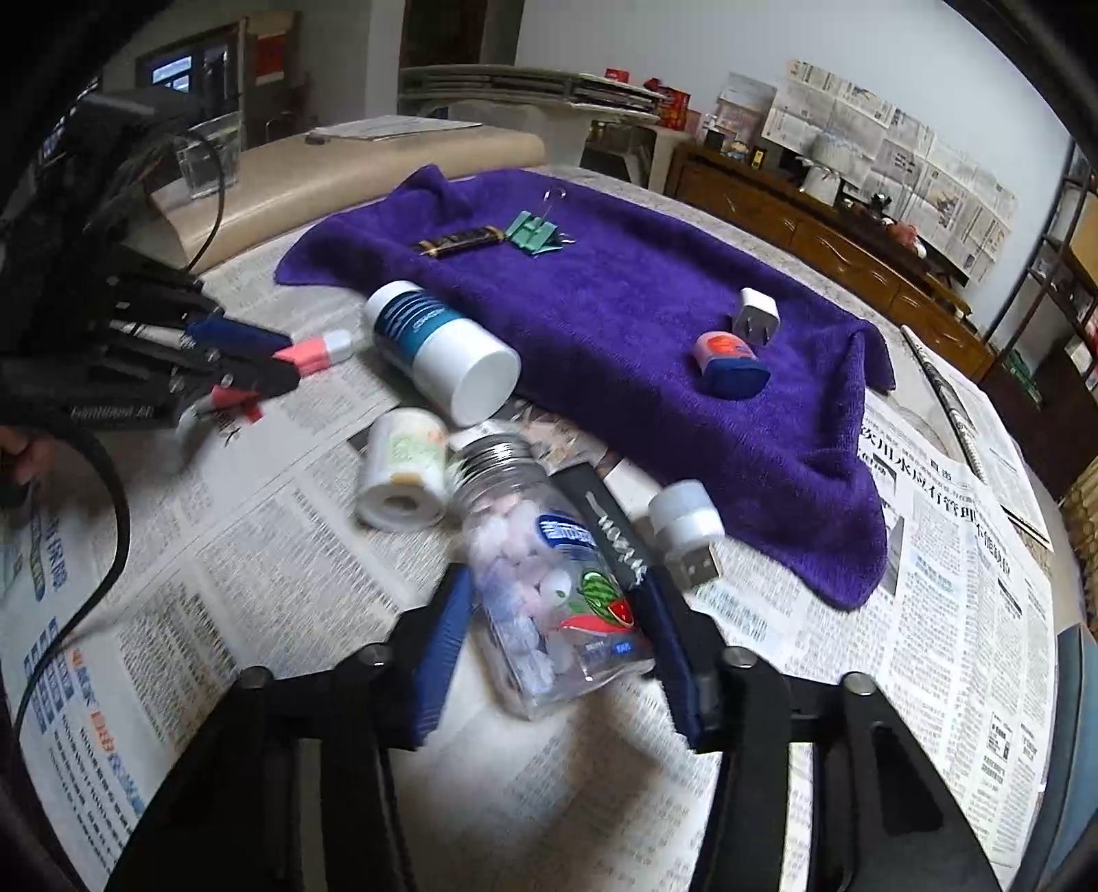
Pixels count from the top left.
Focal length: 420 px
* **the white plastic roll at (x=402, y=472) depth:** 5 inches.
